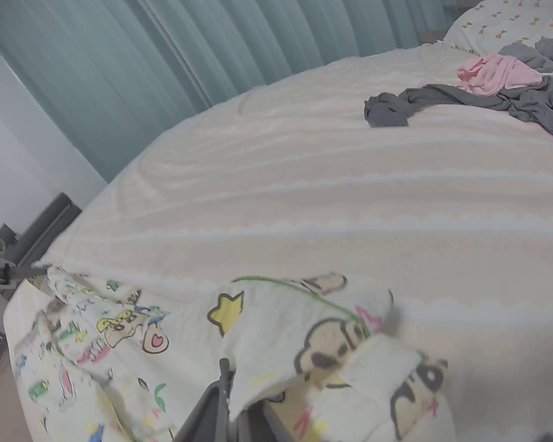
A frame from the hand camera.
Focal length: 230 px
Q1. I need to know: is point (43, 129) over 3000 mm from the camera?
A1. nope

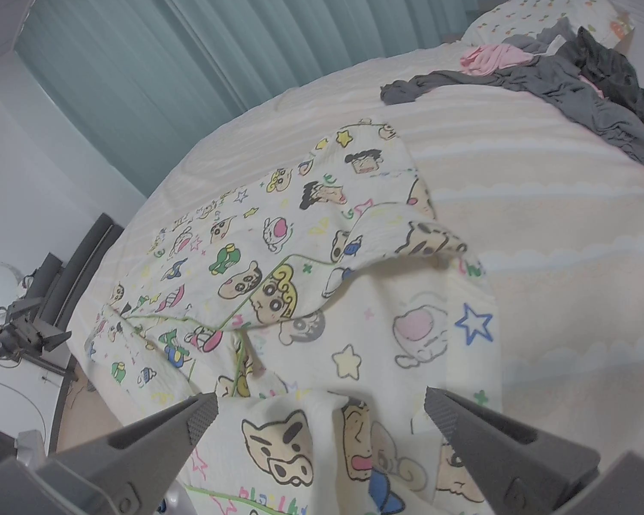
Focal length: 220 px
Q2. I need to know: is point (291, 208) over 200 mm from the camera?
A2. yep

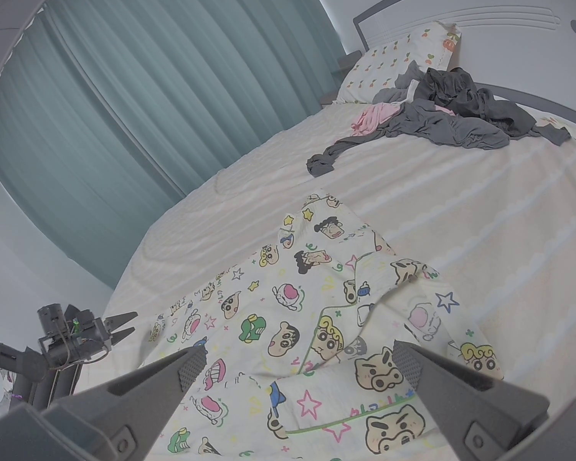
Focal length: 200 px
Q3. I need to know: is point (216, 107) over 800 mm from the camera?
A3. yep

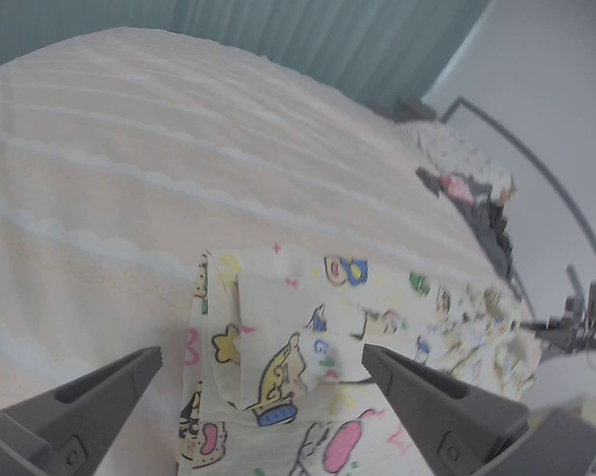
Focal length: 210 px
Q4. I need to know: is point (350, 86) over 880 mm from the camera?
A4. yep

